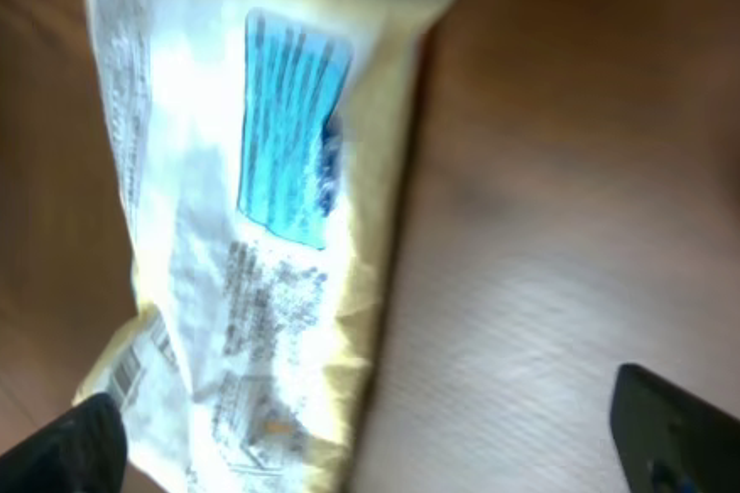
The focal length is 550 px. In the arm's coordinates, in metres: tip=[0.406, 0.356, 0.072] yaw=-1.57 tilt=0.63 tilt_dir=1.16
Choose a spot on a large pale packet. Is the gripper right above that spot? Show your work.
Large pale packet: at (257, 44)
Spot straight below the gripper: (498, 308)
Offset right in the picture ≈ -0.051 m
Offset up in the picture ≈ 0.071 m
Picture right, in the arm's axes = (cos(yaw), sin(yaw)) = (cos(-1.57), sin(-1.57)) = (0.001, -1.000)
Picture up, in the arm's axes = (-sin(yaw), cos(yaw)) = (1.000, 0.001)
Move = offset right × picture right + offset up × picture up = -0.051 × (0.001, -1.000) + 0.071 × (1.000, 0.001) = (0.071, 0.051) m
New position = tip + move = (0.406, 0.356) + (0.071, 0.051) = (0.477, 0.407) m
Distance to move = √(0.071² + 0.051²) = 0.087 m
Lined up (within 0.02 m)? 0.087 ≥ 0.02, so no
